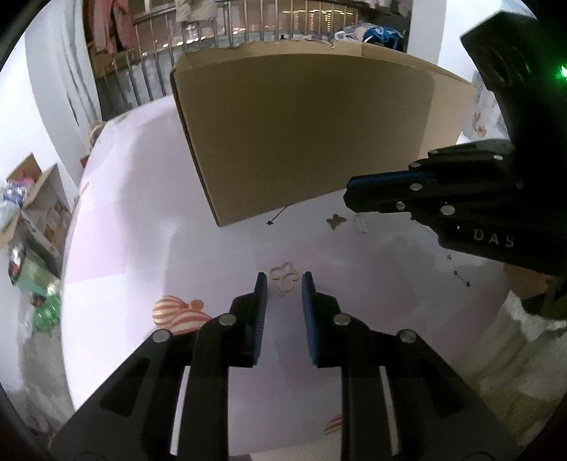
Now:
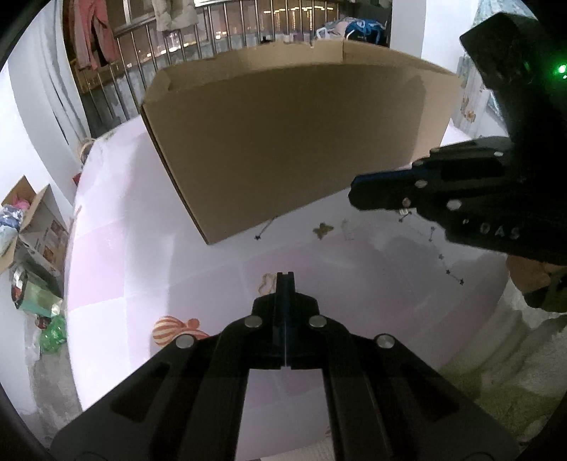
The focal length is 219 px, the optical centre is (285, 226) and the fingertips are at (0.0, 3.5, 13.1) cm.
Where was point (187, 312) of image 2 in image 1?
[191, 293]
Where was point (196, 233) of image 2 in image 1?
[208, 214]
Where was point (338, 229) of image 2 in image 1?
[351, 221]
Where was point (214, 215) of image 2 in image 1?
[228, 196]
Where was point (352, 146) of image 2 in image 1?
[369, 139]
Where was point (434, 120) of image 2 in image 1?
[445, 125]
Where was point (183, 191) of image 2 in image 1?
[201, 167]
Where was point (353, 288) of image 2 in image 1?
[365, 282]
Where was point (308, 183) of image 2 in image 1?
[326, 172]
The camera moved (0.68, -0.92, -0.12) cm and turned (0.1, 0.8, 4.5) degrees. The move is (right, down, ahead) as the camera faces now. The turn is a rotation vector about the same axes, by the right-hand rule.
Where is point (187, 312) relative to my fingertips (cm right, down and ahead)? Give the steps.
Match in image 1: (191, 293)
Lens distortion: too large to triangulate
Depth by eye ≈ 12.8 cm
Right of the camera ≈ -6.6 cm
Down from the camera ≈ 5.8 cm
From the fingertips = (right, down, depth) - fingertips = (-6.6, 5.8, 12.8) - (0.0, 3.5, 13.1) = (-6.6, 2.3, -0.3) cm
Between the fingers? no
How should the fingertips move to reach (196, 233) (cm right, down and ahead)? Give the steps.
Match in image 1: (208, 214)
Lens distortion: too large to triangulate
Depth by eye ≈ 16.8 cm
Right of the camera ≈ -7.2 cm
Down from the camera ≈ 0.6 cm
From the fingertips = (right, down, depth) - fingertips = (-7.2, 0.6, 16.8) - (0.0, 3.5, 13.1) = (-7.2, -2.9, 3.7) cm
Between the fingers? no
